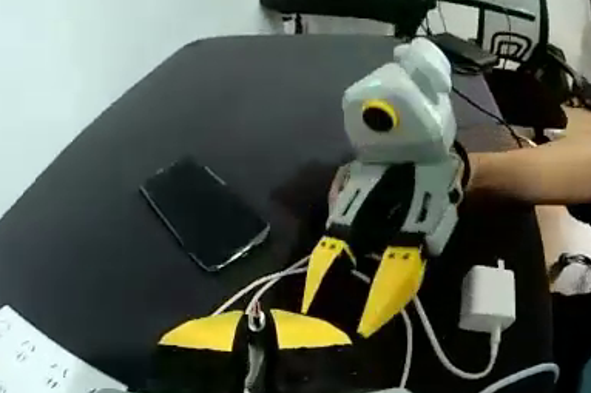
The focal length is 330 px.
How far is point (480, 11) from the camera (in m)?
1.04
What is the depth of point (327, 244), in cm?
21.9
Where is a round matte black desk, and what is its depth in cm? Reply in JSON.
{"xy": [107, 213], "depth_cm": 36.4}
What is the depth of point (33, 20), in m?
0.39
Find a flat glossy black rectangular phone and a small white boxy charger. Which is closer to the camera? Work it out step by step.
Flat glossy black rectangular phone: pixel (202, 213), depth ≈ 34.0 cm
Small white boxy charger: pixel (486, 299), depth ≈ 17.7 cm
Depths: 17.7 < 34.0
Closer to the camera: small white boxy charger
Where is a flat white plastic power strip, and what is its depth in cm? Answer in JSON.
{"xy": [30, 362], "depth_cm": 19.1}
